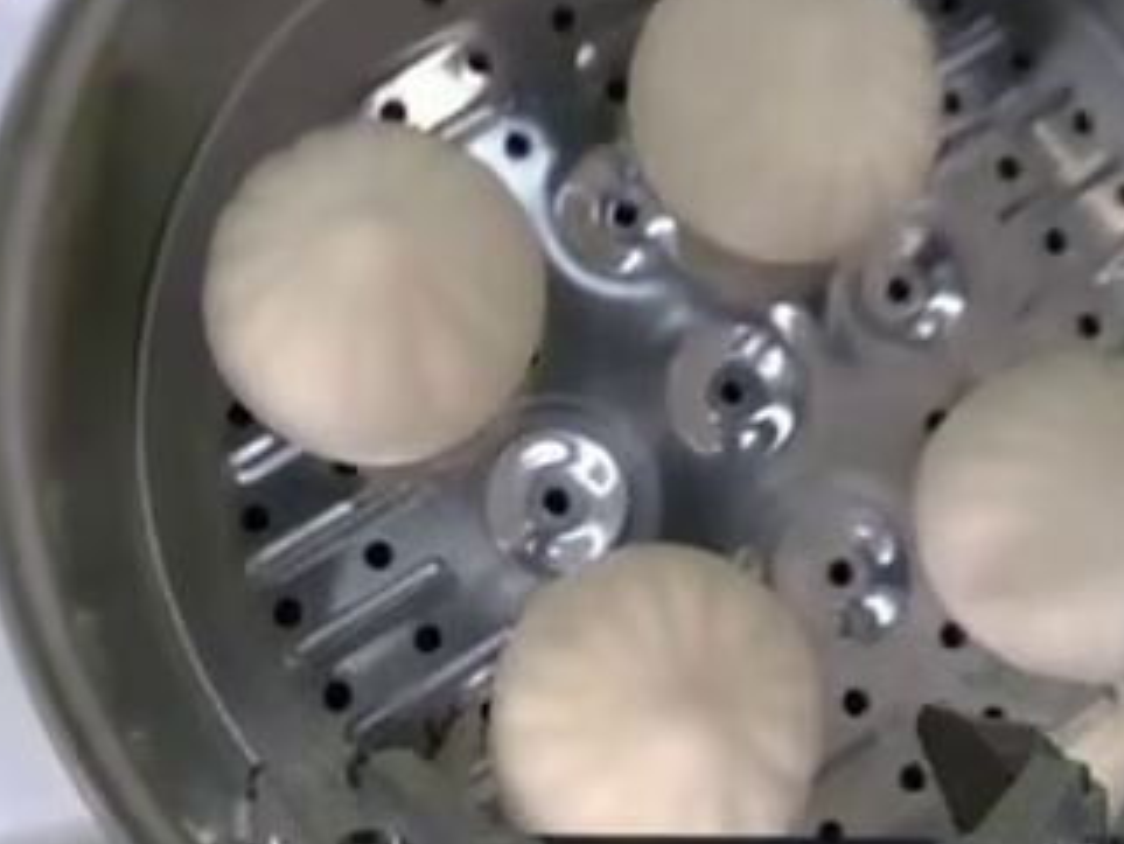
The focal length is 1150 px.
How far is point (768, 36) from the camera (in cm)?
25.7
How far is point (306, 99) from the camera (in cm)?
28.2
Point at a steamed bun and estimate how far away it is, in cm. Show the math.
Location: (376, 260)
Edges: (251, 172), (491, 412)
Apparent size = sqrt((491 - 251)^2 + (412 - 172)^2) = 339 px
Actual size ≈ 7.3 cm
Distance from the camera = focal length * actual size / apparent size = 1150 * 7.3 / 339 = 24.8 cm
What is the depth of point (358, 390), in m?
0.244
